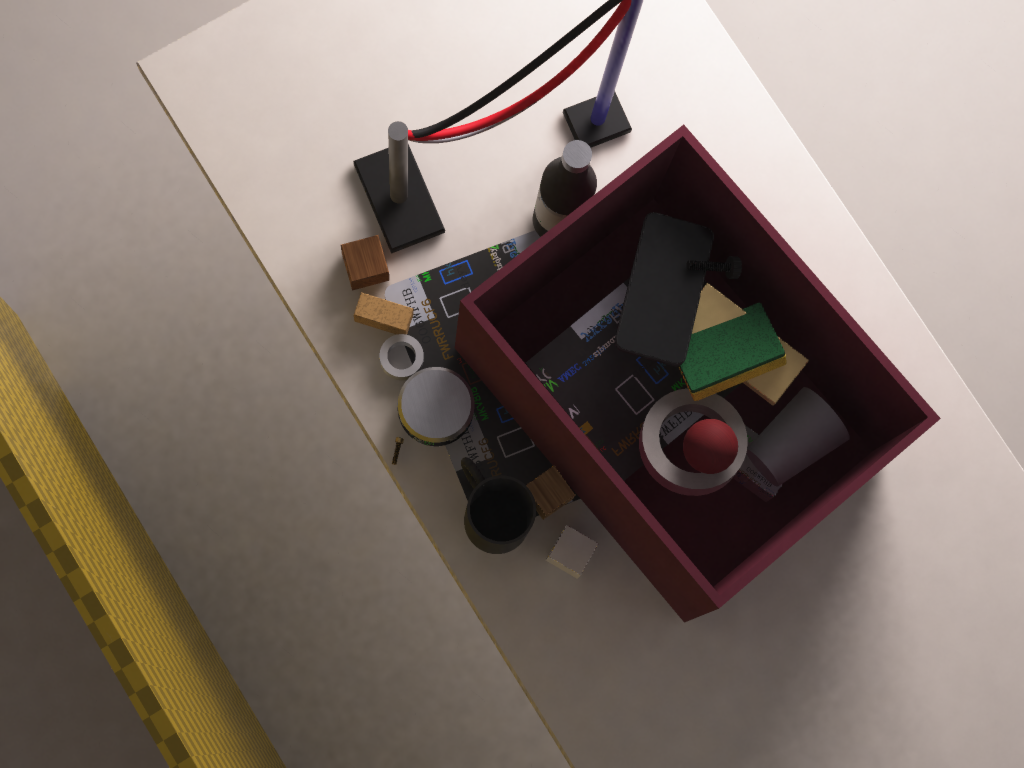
Question: Depth comparison between the spot at pixel column 308, row 735 and the cup located at column 797, row 438: which is farther?
Answer: spot at pixel column 308, row 735

Question: distance camera the ball located at column 710, row 446
Answer in cm. A rough figure will do. Leave out the unit.
Answer: 177

Question: What distance is the phone located at column 663, row 290 from the camera at? Answer in cm. A rough figure will do. Leave out the unit.
Answer: 183

Question: Estimate how far from the lens the spot at pixel column 81, row 658 is. Answer in cm. A rough figure will do. Leave out the unit.
Answer: 250

Question: I'd like the distance from the camera to the spot at pixel column 324, row 203. Answer in cm. A rough figure will do. Leave out the unit.
Answer: 200

